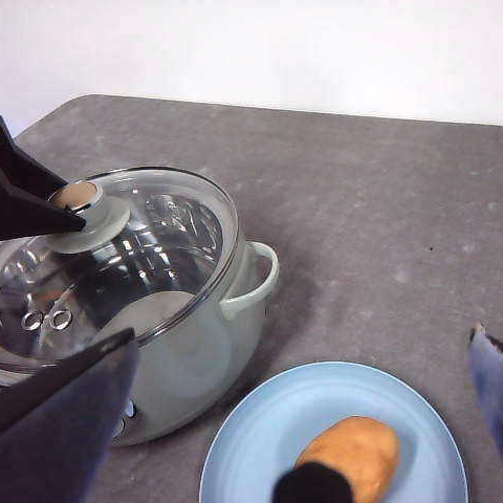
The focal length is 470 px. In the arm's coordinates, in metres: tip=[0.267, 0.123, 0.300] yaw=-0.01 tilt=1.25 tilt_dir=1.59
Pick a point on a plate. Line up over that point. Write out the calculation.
Plate: at (264, 440)
Where the gripper would land: below the picture
Error right in the picture ≈ -0.055 m
Error up in the picture ≈ 0.119 m
Picture right, in the arm's axes = (cos(yaw), sin(yaw)) = (cos(-0.01), sin(-0.01)) = (1.000, -0.010)
Picture up, in the arm's axes = (-sin(yaw), cos(yaw)) = (0.010, 1.000)
Move = error right × picture right + error up × picture up = -0.055 × (1.000, -0.010) + 0.119 × (0.010, 1.000) = (-0.054, 0.120) m
Goal = tip + move = (0.267, 0.123) + (-0.054, 0.120) = (0.213, 0.243) m
Length of the move = √((-0.054)² + 0.120²) = 0.132 m
Lined up before the move (within 0.02 m)? 0.132 ≥ 0.02, so no
